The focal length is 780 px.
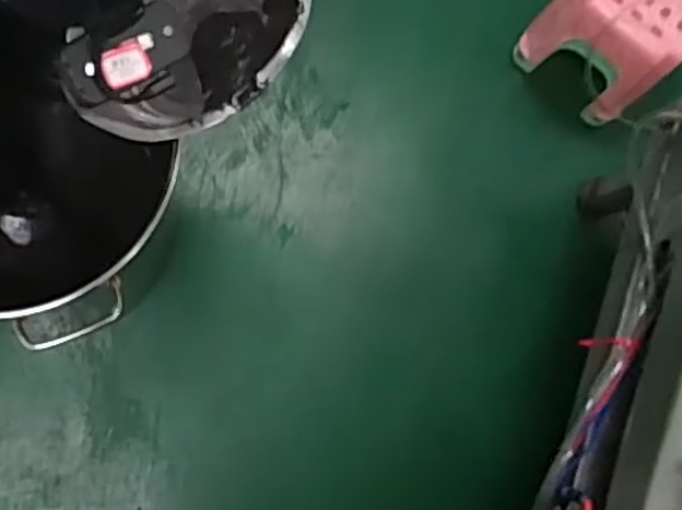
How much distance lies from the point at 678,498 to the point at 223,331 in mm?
688

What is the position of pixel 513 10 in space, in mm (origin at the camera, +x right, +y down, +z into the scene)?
(300, -436, 1519)

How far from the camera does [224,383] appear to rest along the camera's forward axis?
124.5 centimetres

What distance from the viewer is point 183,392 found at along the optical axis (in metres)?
1.205

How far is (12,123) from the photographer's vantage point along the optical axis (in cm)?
110.8

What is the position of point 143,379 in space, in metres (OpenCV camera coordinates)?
(-0.312, 0.196, 1.181)

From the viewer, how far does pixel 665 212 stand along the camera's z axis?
3.331 feet

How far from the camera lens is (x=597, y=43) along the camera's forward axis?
125.1cm

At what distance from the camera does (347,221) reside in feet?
4.387

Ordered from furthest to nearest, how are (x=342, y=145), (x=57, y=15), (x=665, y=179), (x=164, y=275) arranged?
(x=342, y=145) > (x=164, y=275) > (x=665, y=179) > (x=57, y=15)

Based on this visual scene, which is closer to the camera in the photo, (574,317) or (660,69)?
(660,69)

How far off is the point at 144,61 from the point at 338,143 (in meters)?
0.736

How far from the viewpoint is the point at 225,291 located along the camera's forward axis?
4.109ft

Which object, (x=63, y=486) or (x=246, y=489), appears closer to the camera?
(x=63, y=486)

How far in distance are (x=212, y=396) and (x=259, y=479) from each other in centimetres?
16.9

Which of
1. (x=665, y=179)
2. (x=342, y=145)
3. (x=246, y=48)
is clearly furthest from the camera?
(x=342, y=145)

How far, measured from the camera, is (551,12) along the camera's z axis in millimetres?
1290

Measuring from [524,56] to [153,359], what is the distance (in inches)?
31.04

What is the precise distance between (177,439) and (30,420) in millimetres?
232

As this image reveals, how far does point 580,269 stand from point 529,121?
274mm

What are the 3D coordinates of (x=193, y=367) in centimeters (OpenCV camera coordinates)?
(-23.8, 18.1, 121.9)

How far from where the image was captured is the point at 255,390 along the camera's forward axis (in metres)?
1.276
